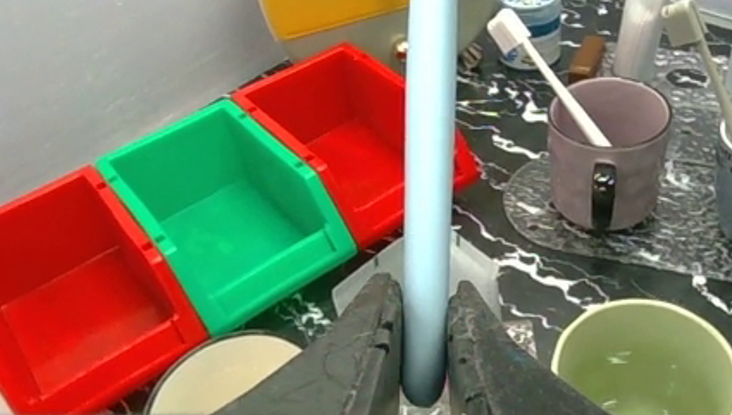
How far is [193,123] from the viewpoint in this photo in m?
0.615

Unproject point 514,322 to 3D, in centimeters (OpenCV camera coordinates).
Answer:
(10.4, 8.0, 51.2)

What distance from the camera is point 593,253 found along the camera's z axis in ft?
1.785

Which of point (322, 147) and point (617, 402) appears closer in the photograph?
point (617, 402)

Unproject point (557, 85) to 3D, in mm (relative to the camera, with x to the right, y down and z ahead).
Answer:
(143, -91, 543)

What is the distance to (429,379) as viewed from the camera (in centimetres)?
12.6

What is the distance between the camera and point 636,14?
1.824 feet

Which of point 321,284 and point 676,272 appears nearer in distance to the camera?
point 676,272

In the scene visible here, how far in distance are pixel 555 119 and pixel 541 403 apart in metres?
0.488

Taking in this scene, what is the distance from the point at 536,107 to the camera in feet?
2.274

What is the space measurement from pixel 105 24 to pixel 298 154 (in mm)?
268

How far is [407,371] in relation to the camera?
127 mm

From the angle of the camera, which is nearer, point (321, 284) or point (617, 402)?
point (617, 402)

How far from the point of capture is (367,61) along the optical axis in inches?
25.40

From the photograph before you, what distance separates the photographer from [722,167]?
0.493 m

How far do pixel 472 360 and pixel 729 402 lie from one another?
28.0cm

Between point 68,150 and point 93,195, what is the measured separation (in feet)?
0.503

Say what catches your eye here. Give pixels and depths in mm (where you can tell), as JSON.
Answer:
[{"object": "small blue jar", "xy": [527, 0]}, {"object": "white toothbrush", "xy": [545, 69]}, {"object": "purple mug", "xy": [608, 147]}, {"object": "shaft", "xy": [431, 43], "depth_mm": 136}]
